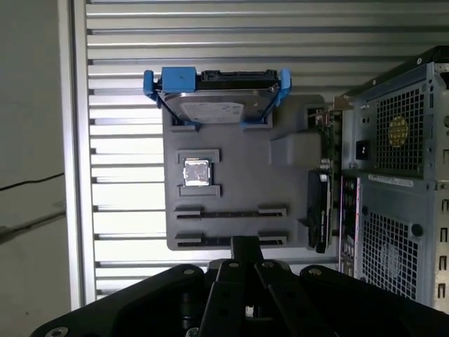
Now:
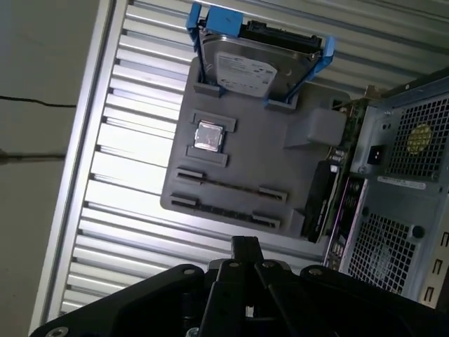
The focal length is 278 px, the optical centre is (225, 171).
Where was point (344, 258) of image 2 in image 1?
[357, 259]
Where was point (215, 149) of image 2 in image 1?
[206, 183]
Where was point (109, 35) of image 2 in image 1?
[78, 100]
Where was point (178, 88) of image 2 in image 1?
[156, 132]
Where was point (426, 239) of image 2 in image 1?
[426, 236]
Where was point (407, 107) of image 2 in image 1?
[380, 100]
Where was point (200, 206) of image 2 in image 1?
[206, 240]
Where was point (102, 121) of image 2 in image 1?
[92, 182]
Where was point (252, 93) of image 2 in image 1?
[228, 121]
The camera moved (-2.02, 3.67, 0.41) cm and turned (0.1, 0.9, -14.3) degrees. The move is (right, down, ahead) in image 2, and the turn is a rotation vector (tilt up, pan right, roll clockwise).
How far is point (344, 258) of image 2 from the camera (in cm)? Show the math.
Same point in image 1: (357, 259)
Lens distortion: small
Without the rotation = (357, 259) rotated by (-0.1, -0.9, 14.3) degrees = (326, 288)
Disparity in y = 288 − 258 = 30 px
Pixels from centre = 288 − 171 = 117 px
Depth = (focal length × move down − pixels from centre × move ahead) ÷ disparity = (278 × 3.67 − 117 × 0.41) ÷ 30 = (1020.26 − 47.97) ÷ 30 = 972.29 ÷ 30 = 32.4 cm
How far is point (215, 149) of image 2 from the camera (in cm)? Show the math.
Same point in image 1: (206, 183)
Lens distortion: small
Without the rotation = (206, 183) rotated by (-0.1, -0.9, 14.3) degrees = (199, 178)
Disparity in y = 178 − 149 = 29 px
Pixels from centre = 178 − 171 = 7 px
Depth = (focal length × move down − pixels from centre × move ahead) ÷ disparity = (278 × 3.67 − 7 × 0.41) ÷ 29 = (1020.26 − 2.87) ÷ 29 = 1017.39 ÷ 29 = 35.1 cm
